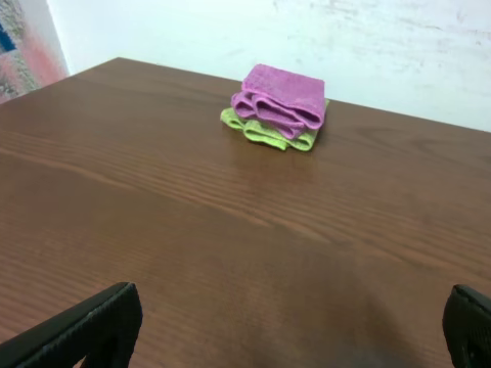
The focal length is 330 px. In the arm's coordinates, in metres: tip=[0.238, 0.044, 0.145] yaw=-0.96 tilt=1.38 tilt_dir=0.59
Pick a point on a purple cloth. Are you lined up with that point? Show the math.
Purple cloth: pixel (281, 100)
Where the gripper would land, going straight down: below the image
Gap right in the image ≈ -0.002 m
Gap up in the image ≈ 0.342 m
Image right, in the arm's axes = (cos(yaw), sin(yaw)) = (cos(-0.96), sin(-0.96)) = (0.574, -0.819)
Image up, in the arm's axes = (-sin(yaw), cos(yaw)) = (0.819, 0.574)
Move = gap right × image right + gap up × image up = -0.002 × (0.574, -0.819) + 0.342 × (0.819, 0.574) = (0.279, 0.198) m
Target = tip + move = (0.238, 0.044) + (0.279, 0.198) = (0.517, 0.242) m
Length of the move = √(0.279² + 0.198²) = 0.342 m
Lined up (within 0.02 m)? 0.342 ≥ 0.02, so no
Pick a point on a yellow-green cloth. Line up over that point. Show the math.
Yellow-green cloth: pixel (259, 132)
Where the gripper would land, going straight down: below the image
Gap right in the image ≈ -0.028 m
Gap up in the image ≈ 0.339 m
Image right, in the arm's axes = (cos(yaw), sin(yaw)) = (cos(-0.96), sin(-0.96)) = (0.574, -0.819)
Image up, in the arm's axes = (-sin(yaw), cos(yaw)) = (0.819, 0.574)
Move = gap right × image right + gap up × image up = -0.028 × (0.574, -0.819) + 0.339 × (0.819, 0.574) = (0.262, 0.218) m
Target = tip + move = (0.238, 0.044) + (0.262, 0.218) = (0.500, 0.262) m
Length of the move = √(0.262² + 0.218²) = 0.341 m
Lined up already (within 0.02 m)? 0.341 ≥ 0.02, so no
